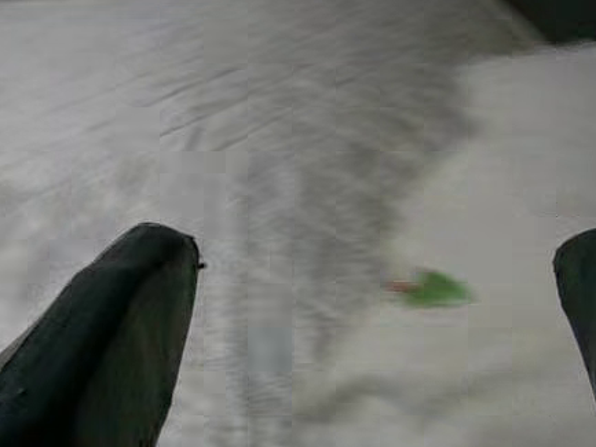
(1) Give the depth of the green scrap at (435, 289) relative to the camera.
Options: 398mm | 260mm
Solution: 398mm
(2) Let me know the depth of the point at (437, 270).
Options: 212mm | 412mm
Solution: 412mm
(3) Depth estimate for the point at (348, 358), please.
Options: 181mm | 395mm | 863mm | 83mm
Solution: 395mm
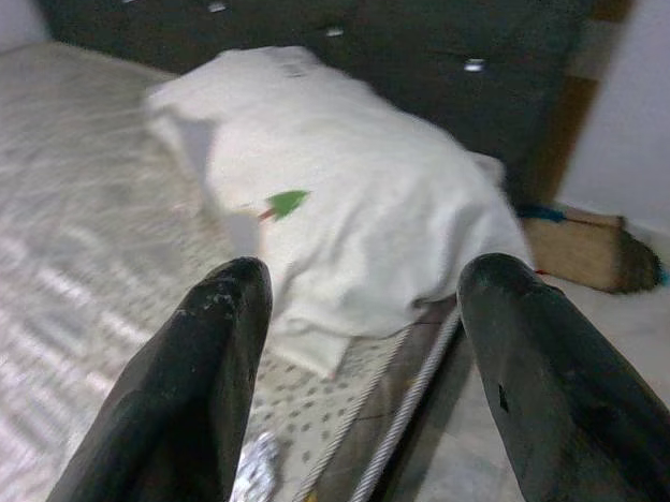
(4) Give the depth of the crumpled wrapper at (249, 473) relative to the camera.
Options: 399mm | 192mm | 829mm | 92mm
Solution: 399mm
(5) Let me know the depth of the point at (299, 227).
Options: 228mm | 477mm | 997mm
Solution: 477mm
(6) Depth estimate for the point at (116, 257), please.
Options: 1163mm | 614mm
Solution: 614mm
